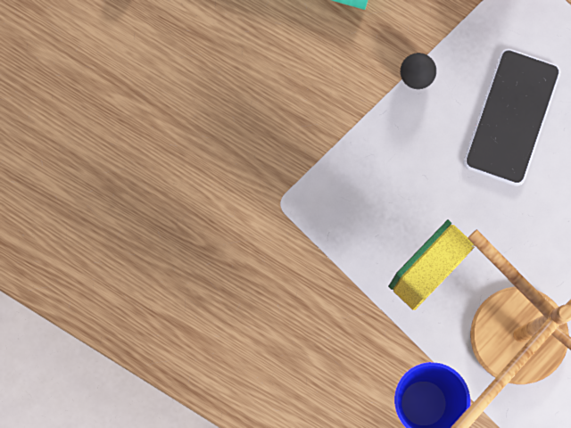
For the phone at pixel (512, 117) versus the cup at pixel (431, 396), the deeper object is the phone.
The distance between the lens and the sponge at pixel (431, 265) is 1.29m.
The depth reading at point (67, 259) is 1.47m.
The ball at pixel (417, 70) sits 1.47m from the camera.
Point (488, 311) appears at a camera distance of 1.45m.
